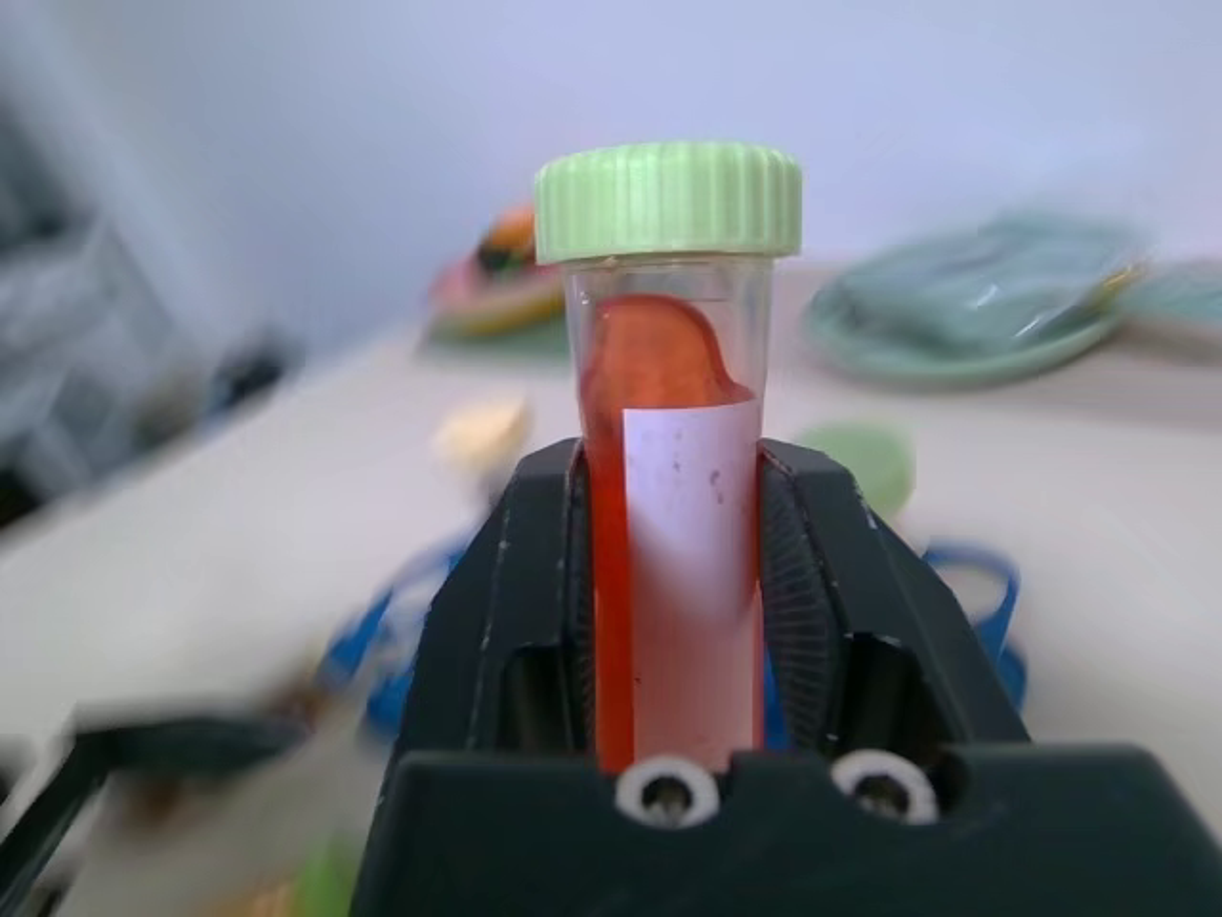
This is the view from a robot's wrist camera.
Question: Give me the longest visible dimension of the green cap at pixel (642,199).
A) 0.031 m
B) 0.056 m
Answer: A) 0.031 m

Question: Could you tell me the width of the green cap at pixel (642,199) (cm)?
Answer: 1.1 cm

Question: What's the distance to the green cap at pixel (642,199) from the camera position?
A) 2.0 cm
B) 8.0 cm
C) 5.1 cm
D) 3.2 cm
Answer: B) 8.0 cm

